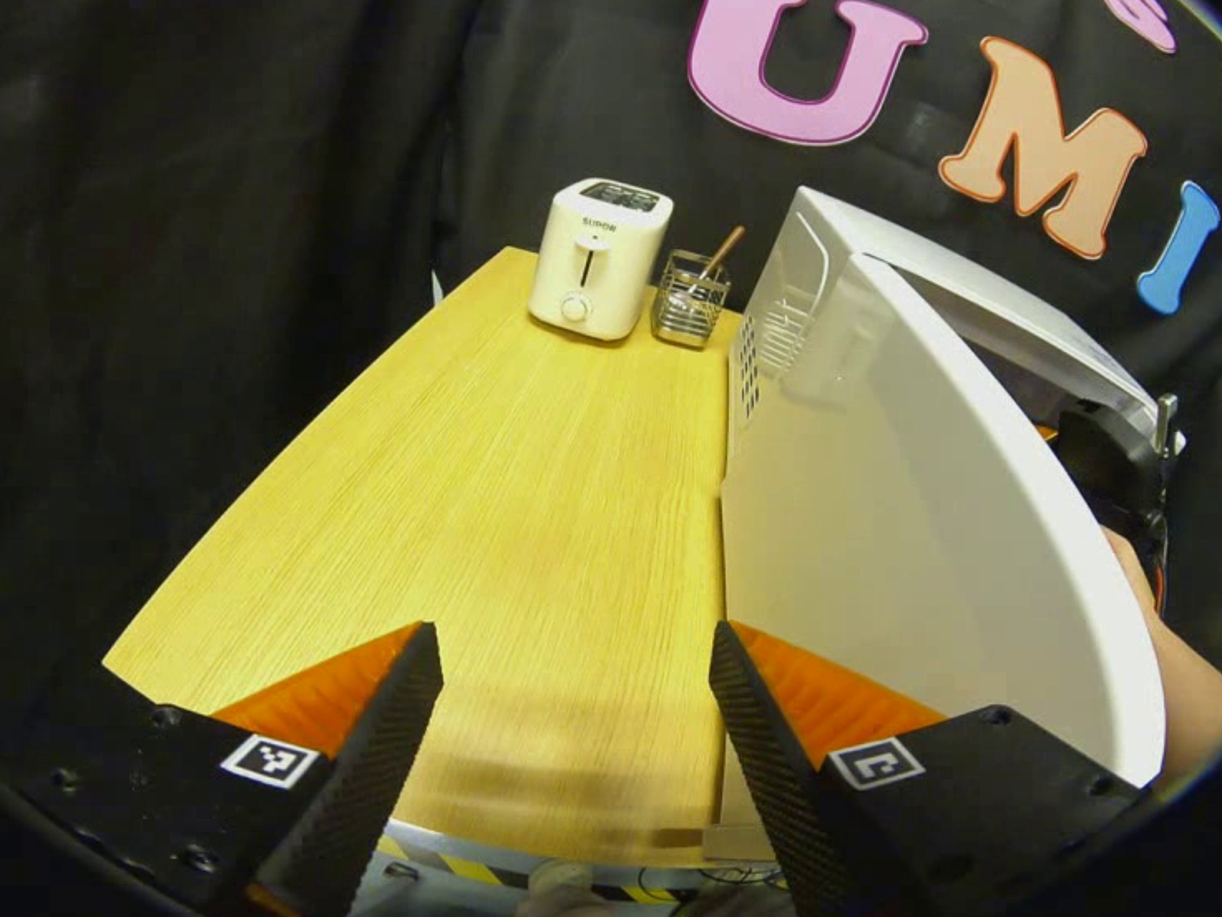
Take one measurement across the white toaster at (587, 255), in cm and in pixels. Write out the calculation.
True size ≈ 12.0 cm
Edge pixels: (542, 242), (651, 273)
Size in the image = √((651 - 542)² + (273 - 242)²) = 113 px
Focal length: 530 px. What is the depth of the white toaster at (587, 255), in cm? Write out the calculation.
Depth = focal length · true size / size in the image = 530 · 12.0 / 113 = 56.3 cm
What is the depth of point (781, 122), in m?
0.60
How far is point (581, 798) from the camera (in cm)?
20.1
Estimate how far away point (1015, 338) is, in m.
0.28
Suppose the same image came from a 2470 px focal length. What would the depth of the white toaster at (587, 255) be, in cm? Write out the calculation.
Depth = focal length · true size / size in the image = 2470 · 12.0 / 113 = 262.3 cm
